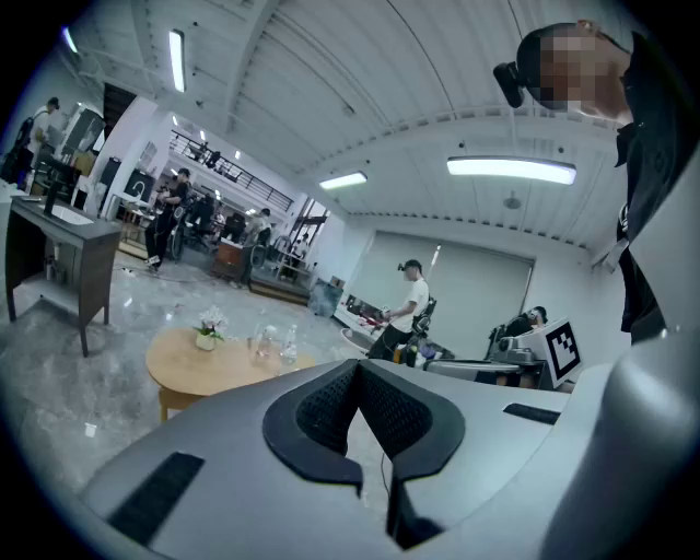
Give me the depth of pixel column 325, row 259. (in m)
~4.87 m
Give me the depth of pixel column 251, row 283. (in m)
~3.16 m
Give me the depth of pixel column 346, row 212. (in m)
~4.63 m
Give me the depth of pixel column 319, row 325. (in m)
~3.20 m
